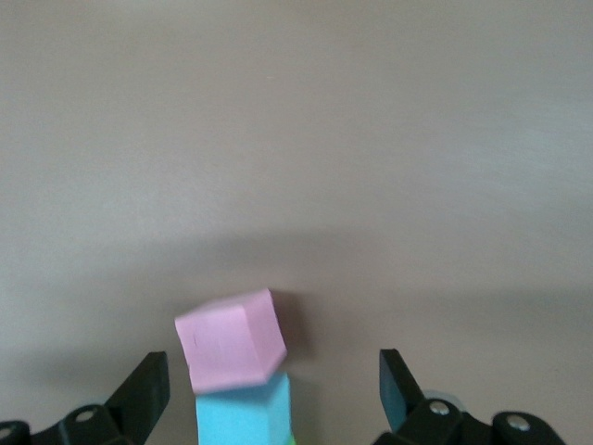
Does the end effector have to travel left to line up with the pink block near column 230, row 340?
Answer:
Yes.
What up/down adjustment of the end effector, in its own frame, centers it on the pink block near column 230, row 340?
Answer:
Down: 40 millimeters.
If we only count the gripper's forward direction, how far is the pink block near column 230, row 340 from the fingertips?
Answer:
102 millimeters.
